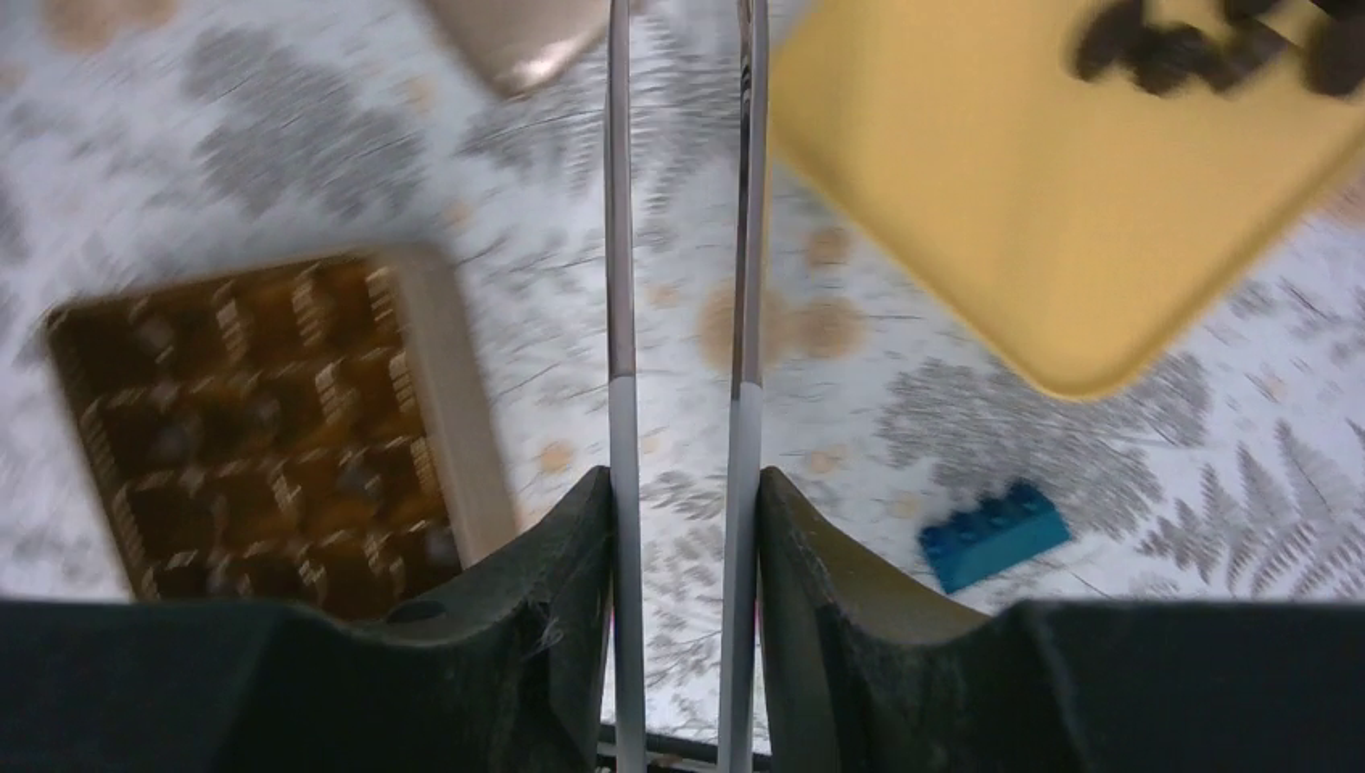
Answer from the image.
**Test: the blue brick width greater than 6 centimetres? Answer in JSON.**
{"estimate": false}

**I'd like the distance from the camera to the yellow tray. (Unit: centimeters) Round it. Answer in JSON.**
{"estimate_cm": 31}

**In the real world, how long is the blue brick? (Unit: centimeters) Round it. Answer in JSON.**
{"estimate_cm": 6}

